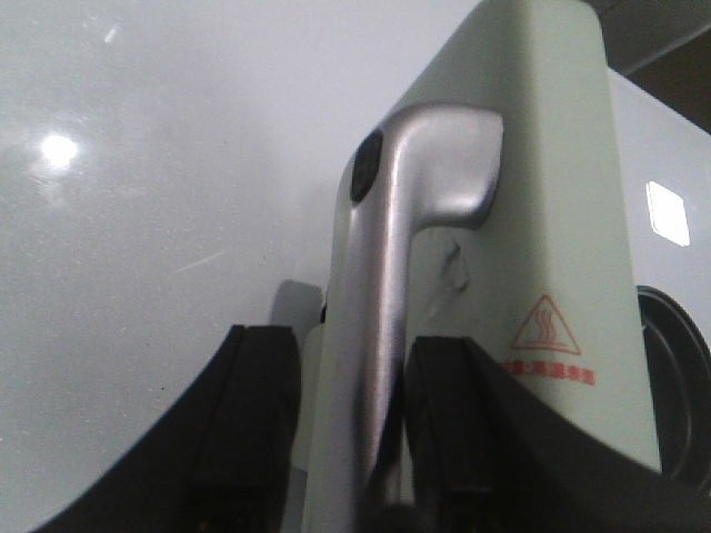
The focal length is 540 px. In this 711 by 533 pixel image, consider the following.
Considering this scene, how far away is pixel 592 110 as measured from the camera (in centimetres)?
16.4

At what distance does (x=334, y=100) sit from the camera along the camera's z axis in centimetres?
43.1

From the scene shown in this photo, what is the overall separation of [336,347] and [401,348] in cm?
1.6

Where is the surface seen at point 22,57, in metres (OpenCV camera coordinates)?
(-0.191, -0.106, 0.313)

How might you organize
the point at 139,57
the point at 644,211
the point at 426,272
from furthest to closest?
1. the point at 644,211
2. the point at 139,57
3. the point at 426,272

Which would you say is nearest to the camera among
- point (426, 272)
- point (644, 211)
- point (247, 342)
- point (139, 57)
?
point (247, 342)

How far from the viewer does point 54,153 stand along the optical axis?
1.008 ft

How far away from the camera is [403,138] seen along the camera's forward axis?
14.7 cm

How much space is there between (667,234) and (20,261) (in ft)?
2.13

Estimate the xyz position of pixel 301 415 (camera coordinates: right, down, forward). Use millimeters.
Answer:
(-29, 92, 288)

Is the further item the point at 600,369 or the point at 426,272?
the point at 426,272

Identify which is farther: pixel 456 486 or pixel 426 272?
pixel 426 272

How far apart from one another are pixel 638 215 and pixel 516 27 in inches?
20.70

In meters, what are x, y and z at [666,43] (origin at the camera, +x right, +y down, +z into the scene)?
(0.584, -0.374, 1.036)

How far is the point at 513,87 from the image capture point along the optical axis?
16.5 cm

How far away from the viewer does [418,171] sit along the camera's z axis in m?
0.14

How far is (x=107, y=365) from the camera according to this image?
29.1cm

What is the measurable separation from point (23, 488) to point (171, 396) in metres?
0.08

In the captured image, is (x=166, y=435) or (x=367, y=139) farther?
(x=367, y=139)

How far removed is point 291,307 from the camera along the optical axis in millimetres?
359

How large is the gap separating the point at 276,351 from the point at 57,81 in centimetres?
29.1

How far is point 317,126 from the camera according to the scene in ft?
1.36

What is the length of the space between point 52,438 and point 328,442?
21.6cm
